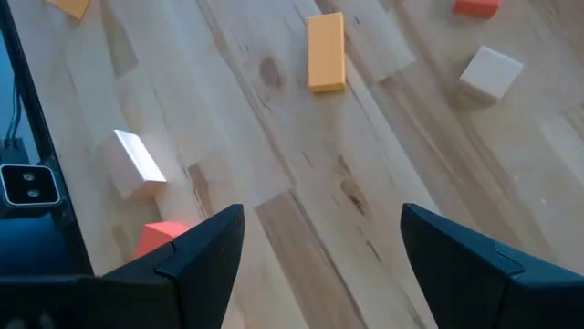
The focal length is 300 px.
If you sort the pale wood block located at [491, 72] and the red block located at [161, 232] by x ascending, which is at index 0, the pale wood block located at [491, 72] or the red block located at [161, 232]? the red block
If the gripper were directly over the red block located at [161, 232] but should be over the pale wood block located at [491, 72], which way should it shift to correct the error, right or left? right
